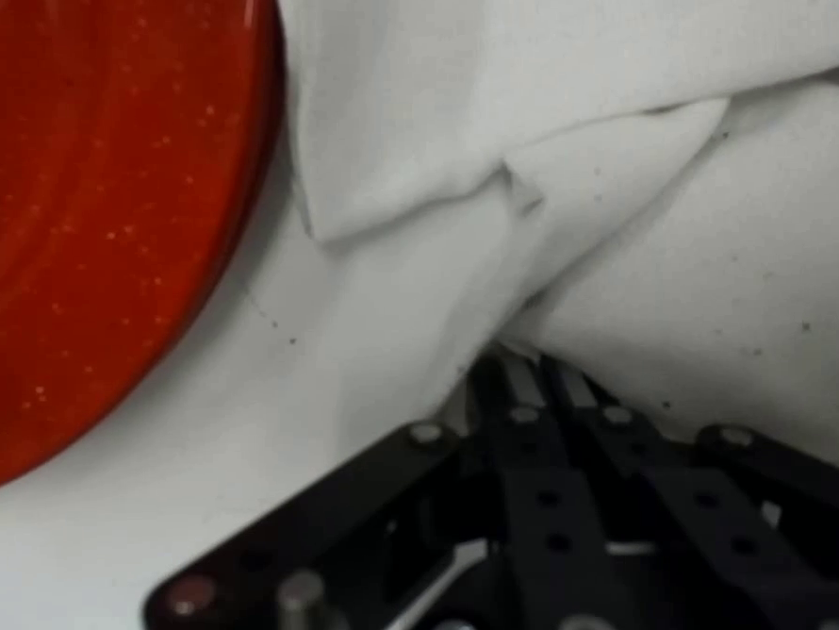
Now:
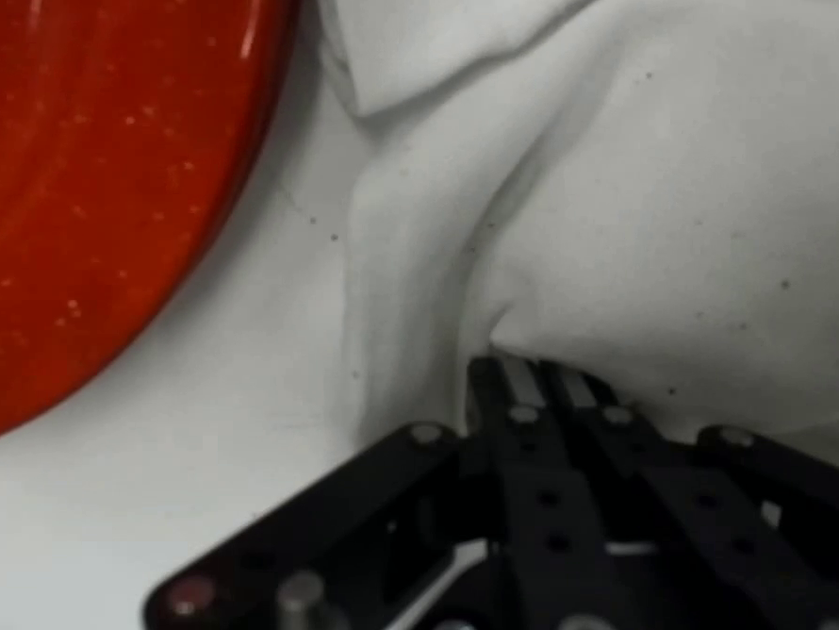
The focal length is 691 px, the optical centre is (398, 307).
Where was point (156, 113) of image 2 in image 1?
[135, 232]
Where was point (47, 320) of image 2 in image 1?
[17, 400]
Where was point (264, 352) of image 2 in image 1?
[219, 437]
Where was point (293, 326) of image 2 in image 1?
[248, 417]
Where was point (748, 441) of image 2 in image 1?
on the gripper
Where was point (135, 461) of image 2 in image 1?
[88, 527]
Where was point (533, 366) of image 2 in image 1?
on the gripper
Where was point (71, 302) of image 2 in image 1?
[40, 387]
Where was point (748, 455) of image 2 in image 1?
on the gripper
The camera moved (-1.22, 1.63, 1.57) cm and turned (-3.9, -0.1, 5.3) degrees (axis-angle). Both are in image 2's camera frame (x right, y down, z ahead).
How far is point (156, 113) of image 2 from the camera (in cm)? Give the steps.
Same point in image 1: (135, 232)
Lens distortion: small
With the camera's turn undone = (135, 232) rotated by (3.9, 0.1, -5.3) degrees = (126, 209)
Disparity in y = 209 - 113 = 96 px
Pixels from centre = 209 - 307 = -98 px
Depth = (focal length * move down - pixels from centre * move ahead) / disparity = (691 * 1.63 - (-98) * 1.57) / 96 = (1126.33 - (-153.86)) / 96 = 1280.19 / 96 = 13.3 cm
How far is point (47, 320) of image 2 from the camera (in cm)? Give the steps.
Same point in image 1: (17, 400)
Lens distortion: small
With the camera's turn undone = (17, 400) rotated by (3.9, 0.1, -5.3) degrees = (30, 387)
Disparity in y = 387 - 320 = 67 px
Pixels from centre = 387 - 307 = 80 px
Depth = (focal length * move down - pixels from centre * move ahead) / disparity = (691 * 1.63 - 80 * 1.57) / 67 = (1126.33 - 125.6) / 67 = 1000.73 / 67 = 14.9 cm
